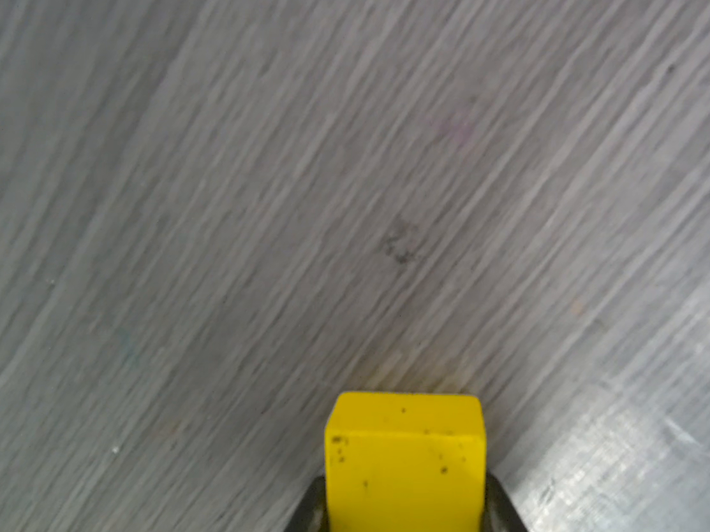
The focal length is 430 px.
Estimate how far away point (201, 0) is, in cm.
8.5
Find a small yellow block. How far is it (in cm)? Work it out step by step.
Pixel: (402, 443)
Edge pixels: (328, 511), (481, 511)
Span in pixels = 481 - 328 = 153 px
True span: about 2.8 cm
Depth = focal length * true span / span in pixels = 430 * 2.8 / 153 = 7.9 cm
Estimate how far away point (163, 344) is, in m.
0.098
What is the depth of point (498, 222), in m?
0.086
